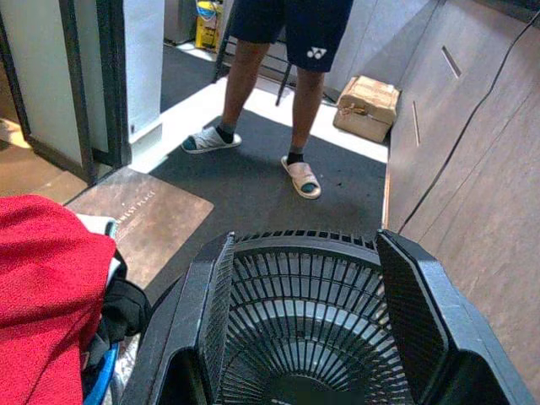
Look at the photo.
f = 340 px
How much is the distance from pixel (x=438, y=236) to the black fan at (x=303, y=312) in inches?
It comes to 23 inches.
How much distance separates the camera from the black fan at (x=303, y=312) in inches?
12 inches or so.
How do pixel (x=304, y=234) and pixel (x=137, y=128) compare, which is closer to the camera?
I'd say pixel (x=304, y=234).
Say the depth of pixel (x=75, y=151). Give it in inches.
The camera is 40 inches from pixel (x=75, y=151).
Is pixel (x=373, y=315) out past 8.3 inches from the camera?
yes
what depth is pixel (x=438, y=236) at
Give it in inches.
Somewhere near 31 inches.
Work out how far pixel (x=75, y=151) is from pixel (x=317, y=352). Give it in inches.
approx 39 inches
